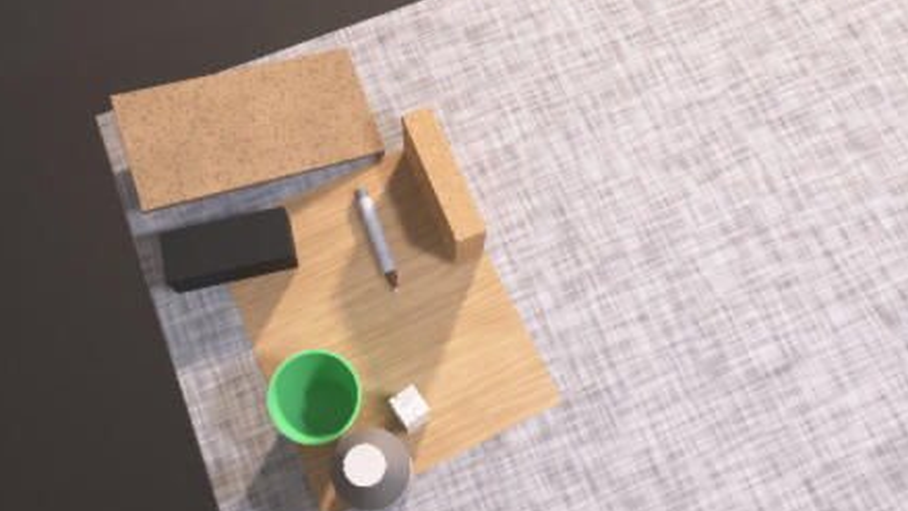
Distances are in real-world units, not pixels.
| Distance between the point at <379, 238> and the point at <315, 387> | 15.9 cm |
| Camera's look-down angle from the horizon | 75 deg |
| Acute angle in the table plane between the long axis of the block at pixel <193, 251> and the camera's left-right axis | 13 deg |
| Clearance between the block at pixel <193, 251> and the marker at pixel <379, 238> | 7.1 cm |
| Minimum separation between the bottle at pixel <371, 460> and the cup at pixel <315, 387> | 0.8 cm |
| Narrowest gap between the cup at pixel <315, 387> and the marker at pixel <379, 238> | 9.9 cm |
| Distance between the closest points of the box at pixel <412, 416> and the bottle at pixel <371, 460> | 1.4 cm |
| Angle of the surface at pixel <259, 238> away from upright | 90 deg |
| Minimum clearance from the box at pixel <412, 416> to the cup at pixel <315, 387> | 2.4 cm |
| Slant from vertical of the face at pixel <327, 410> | 90 deg |
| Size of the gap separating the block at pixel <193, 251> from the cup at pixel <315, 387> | 10.9 cm |
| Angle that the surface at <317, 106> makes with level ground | 12 deg |
